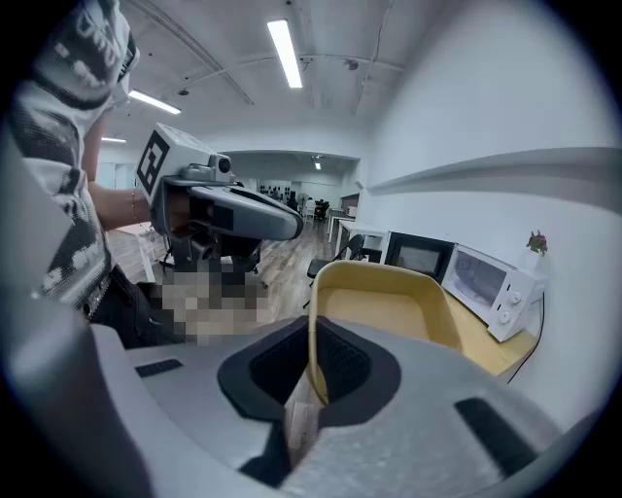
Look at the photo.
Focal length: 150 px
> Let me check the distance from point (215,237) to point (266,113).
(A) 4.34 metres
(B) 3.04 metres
(A) 4.34 metres
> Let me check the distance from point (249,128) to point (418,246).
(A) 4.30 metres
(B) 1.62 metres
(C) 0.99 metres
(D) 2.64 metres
(A) 4.30 metres
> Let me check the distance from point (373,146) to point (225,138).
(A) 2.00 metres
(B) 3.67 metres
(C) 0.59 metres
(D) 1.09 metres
(B) 3.67 metres
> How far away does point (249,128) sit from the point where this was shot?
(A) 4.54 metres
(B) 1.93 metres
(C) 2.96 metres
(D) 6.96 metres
(C) 2.96 metres
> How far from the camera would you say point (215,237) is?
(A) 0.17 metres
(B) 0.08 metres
(A) 0.17 metres
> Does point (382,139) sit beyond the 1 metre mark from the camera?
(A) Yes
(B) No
(A) Yes
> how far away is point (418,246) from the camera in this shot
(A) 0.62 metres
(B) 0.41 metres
(A) 0.62 metres
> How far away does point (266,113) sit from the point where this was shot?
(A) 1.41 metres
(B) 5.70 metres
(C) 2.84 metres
(C) 2.84 metres
